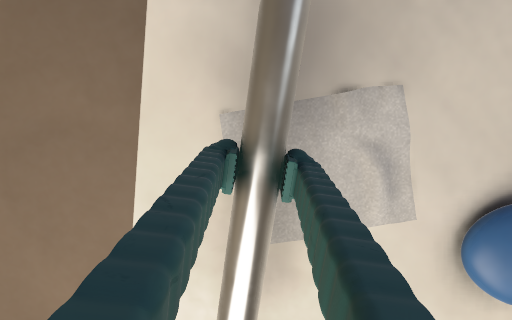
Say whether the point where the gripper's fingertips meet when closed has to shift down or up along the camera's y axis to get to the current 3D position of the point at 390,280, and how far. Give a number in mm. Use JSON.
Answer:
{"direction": "down", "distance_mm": 31}

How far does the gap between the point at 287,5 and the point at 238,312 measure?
0.943 feet

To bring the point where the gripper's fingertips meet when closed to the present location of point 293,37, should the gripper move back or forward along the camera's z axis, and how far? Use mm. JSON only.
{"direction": "back", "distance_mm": 44}

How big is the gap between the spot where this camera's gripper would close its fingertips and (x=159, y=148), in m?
0.167

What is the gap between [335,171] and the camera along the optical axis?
1.338 ft

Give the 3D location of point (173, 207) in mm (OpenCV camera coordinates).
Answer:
(-37, 21, 139)

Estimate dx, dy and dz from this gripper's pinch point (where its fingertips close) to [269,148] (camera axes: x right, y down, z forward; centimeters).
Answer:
(0.8, -1.9, -2.6)

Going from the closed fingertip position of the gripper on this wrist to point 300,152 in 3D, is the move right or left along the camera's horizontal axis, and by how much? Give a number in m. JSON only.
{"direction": "right", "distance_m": 0.038}

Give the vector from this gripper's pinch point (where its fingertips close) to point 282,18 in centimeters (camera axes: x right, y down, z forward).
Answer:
(1.8, -12.5, -5.0)

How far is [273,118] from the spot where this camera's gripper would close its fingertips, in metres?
0.057

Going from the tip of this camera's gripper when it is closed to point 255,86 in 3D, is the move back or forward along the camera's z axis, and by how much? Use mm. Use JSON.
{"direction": "back", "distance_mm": 32}

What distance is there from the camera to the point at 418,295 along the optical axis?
44.4 cm

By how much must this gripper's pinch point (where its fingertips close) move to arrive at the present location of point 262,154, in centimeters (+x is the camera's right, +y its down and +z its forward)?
(0.2, -1.4, -2.6)

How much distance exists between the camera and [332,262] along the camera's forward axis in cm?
12.2

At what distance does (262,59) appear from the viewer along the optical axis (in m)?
0.264

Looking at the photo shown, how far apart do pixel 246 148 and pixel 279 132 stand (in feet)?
0.109

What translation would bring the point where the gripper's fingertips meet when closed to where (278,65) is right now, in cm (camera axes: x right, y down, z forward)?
(1.5, -8.9, -4.2)

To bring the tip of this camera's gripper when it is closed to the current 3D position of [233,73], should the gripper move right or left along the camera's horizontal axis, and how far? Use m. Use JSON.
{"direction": "left", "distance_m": 0.031}

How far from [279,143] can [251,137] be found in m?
0.026

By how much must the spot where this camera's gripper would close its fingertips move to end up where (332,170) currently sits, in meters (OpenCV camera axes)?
(0.097, 0.005, 0.105)
